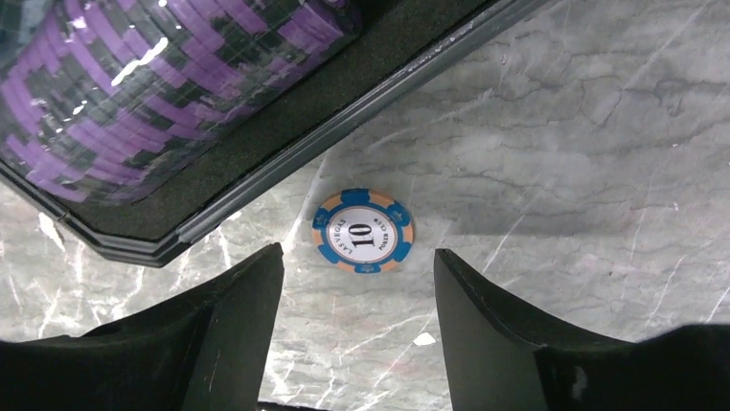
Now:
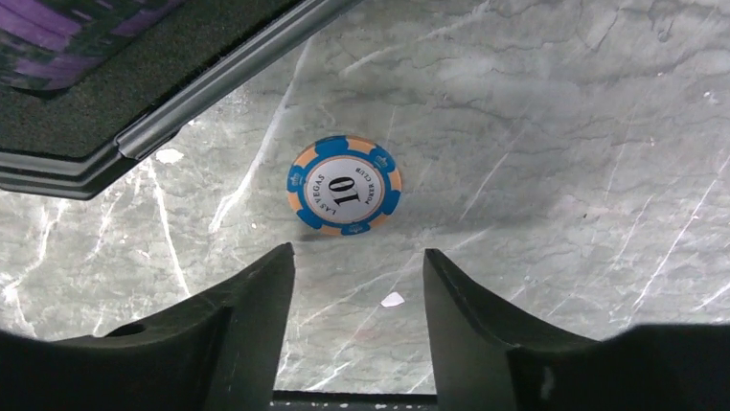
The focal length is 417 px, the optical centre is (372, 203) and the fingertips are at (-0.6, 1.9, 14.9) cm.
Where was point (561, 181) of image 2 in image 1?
[581, 241]
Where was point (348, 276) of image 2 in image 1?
[382, 316]
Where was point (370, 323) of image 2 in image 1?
[404, 358]
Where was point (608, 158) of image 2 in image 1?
[629, 221]
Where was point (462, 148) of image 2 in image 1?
[479, 211]
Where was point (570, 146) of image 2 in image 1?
[586, 209]
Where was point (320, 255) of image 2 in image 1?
[356, 297]
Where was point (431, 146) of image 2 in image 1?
[449, 209]
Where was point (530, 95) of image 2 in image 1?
[540, 165]
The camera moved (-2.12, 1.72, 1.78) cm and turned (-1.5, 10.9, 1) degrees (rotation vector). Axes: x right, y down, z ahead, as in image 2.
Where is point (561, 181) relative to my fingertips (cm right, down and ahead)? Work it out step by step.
In image 1: (581, 241)
Lens distortion: small
Without the rotation = (581, 241) rotated by (1.5, -10.9, -1) degrees = (490, 225)
Shift in x = 490 - 561 = -71 px
Pixels from centre = 490 - 372 = 118 px
Depth = (focal length * move right - pixels from centre * move ahead) / shift = (417 * (-2.12) - 118 * 1.78) / (-71) = (-884.04 - 210.04) / (-71) = -1094.08 / (-71) = 15.4 cm
Right of the camera = (x - centre x) * depth / focal length = (561 - 372) * 15.4 / 417 = 7.0 cm
Down from the camera = (y - centre y) * depth / focal length = (181 - 203) * 15.4 / 417 = -0.8 cm
Offset = (right, down, depth) - fingertips = (7.0, -0.8, 15.4) - (-0.6, 1.9, 14.9) = (7.6, -2.7, 0.5) cm
Would closing now pinch that exact spot? no
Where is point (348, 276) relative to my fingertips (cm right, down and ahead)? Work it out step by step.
In image 1: (382, 316)
Lens distortion: small
Without the rotation = (382, 316) rotated by (1.5, -10.9, -1) degrees = (304, 306)
Shift in x = 304 - 348 = -44 px
Pixels from centre = 304 - 372 = -68 px
Depth = (focal length * move right - pixels from centre * move ahead) / shift = (417 * (-2.12) - (-68) * 1.78) / (-44) = (-884.04 - (-121.04)) / (-44) = -763 / (-44) = 17.3 cm
Right of the camera = (x - centre x) * depth / focal length = (348 - 372) * 17.3 / 417 = -1.0 cm
Down from the camera = (y - centre y) * depth / focal length = (276 - 203) * 17.3 / 417 = 3.0 cm
Offset = (right, down, depth) - fingertips = (-1.0, 3.0, 17.3) - (-0.6, 1.9, 14.9) = (-0.4, 1.1, 2.4) cm
Would closing now pinch that exact spot? no
